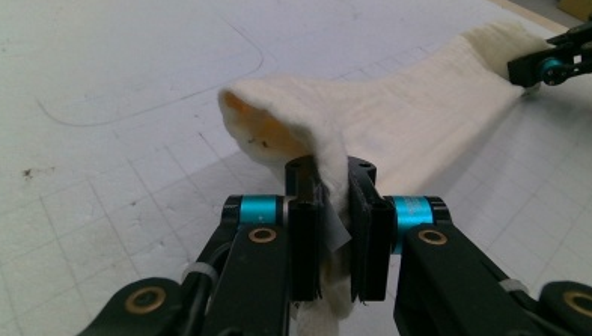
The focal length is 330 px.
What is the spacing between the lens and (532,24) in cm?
37.9

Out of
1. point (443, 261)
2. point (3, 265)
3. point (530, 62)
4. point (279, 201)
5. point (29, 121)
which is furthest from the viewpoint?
point (530, 62)

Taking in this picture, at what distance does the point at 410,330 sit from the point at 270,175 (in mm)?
114

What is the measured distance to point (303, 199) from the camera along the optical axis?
0.08 metres

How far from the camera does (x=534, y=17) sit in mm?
429

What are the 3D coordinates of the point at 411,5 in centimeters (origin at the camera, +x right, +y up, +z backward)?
(12.7, 17.9, -35.7)

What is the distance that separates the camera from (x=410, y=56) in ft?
0.92

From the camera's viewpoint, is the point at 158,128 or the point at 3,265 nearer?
the point at 3,265

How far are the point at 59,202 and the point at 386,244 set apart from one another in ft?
0.47

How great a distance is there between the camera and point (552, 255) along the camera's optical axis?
16.7 cm

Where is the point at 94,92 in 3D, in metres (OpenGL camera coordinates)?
(-0.121, 0.045, -0.193)

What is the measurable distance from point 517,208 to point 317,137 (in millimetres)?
149

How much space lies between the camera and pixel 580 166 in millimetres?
218

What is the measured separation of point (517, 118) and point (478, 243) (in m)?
0.13

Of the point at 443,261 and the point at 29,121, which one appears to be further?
the point at 29,121

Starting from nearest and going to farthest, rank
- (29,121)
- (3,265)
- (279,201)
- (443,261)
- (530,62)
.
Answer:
(443,261) → (279,201) → (3,265) → (29,121) → (530,62)

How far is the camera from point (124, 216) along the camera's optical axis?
145 millimetres

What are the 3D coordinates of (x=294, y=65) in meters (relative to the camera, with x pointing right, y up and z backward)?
(-0.001, 0.077, -0.243)

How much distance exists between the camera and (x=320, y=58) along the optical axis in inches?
10.09

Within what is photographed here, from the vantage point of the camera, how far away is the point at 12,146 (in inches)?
6.29

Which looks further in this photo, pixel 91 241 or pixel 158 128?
pixel 158 128

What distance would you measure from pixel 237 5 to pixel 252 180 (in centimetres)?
19.9

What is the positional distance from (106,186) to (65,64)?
0.11 metres
